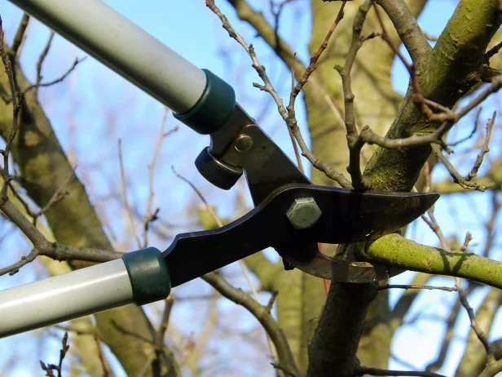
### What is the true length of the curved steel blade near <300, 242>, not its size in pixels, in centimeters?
16 cm.

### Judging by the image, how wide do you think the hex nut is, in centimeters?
2 cm.

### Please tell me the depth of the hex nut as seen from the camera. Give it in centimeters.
56 cm.

